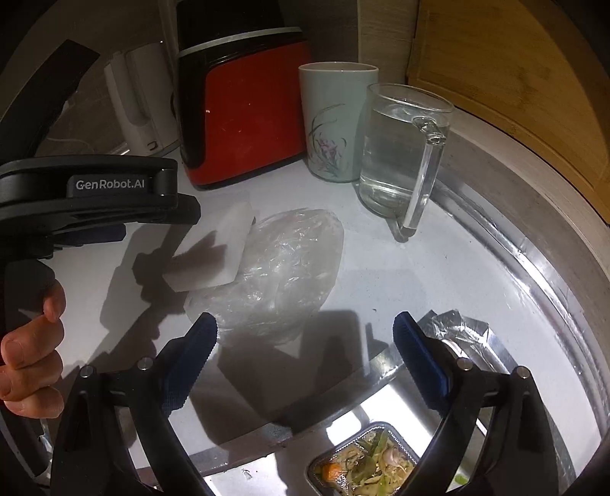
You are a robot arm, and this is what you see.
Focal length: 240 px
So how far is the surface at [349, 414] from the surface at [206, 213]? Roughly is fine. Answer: It comes to 25cm.
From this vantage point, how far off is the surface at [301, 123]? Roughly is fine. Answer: 27cm or so.
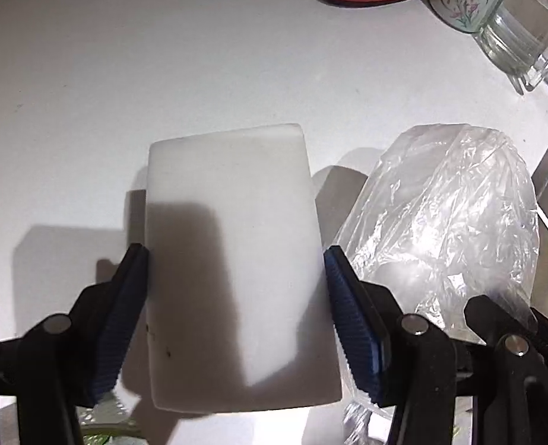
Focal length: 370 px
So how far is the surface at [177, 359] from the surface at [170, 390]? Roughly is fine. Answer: It comes to 1cm.
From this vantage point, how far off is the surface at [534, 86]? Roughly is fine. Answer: 33cm or so.
